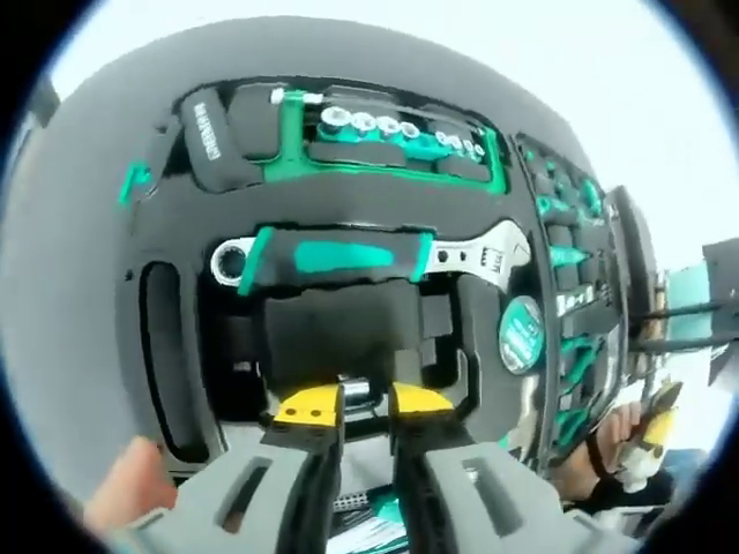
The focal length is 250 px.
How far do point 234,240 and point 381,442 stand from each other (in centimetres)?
11.4

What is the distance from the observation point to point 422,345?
0.372 ft

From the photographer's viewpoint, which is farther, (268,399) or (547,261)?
(547,261)

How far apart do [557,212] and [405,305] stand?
7.58 inches

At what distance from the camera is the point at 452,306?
0.406ft

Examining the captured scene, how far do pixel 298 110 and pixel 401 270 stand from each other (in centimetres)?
10.9

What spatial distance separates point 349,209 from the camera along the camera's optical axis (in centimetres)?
11.0

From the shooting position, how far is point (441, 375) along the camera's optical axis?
11.7 centimetres

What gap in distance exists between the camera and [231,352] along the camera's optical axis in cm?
8.8

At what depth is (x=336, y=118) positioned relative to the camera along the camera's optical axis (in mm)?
115

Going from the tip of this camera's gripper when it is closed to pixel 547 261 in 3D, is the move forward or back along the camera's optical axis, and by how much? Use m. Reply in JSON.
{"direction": "forward", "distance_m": 0.034}

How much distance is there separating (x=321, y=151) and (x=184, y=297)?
0.096 meters

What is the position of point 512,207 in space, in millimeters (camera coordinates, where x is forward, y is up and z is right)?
(152, 51, 100)

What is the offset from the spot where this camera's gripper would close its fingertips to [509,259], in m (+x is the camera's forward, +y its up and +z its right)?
(0.015, 0.062, 0.089)

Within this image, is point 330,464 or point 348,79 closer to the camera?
point 330,464

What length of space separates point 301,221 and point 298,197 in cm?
1.2

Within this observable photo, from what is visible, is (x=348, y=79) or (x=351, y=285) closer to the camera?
(x=351, y=285)

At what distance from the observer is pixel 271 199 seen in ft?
0.327

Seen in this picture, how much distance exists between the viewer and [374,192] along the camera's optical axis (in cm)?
11.6

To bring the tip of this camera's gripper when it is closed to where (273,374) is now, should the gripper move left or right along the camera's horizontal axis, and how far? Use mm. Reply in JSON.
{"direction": "left", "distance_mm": 40}

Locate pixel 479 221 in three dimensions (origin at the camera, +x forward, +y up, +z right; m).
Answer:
(0.136, 0.034, 0.064)

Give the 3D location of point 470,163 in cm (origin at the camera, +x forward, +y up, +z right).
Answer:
(14.6, 7.8, 6.6)

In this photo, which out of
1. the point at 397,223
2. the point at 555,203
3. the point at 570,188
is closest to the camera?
the point at 397,223

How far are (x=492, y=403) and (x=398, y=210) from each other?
0.402 ft

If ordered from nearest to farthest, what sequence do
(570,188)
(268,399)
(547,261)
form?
(268,399) < (547,261) < (570,188)

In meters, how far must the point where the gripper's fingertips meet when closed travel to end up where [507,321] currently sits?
0.087

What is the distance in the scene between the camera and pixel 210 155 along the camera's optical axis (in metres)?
0.090
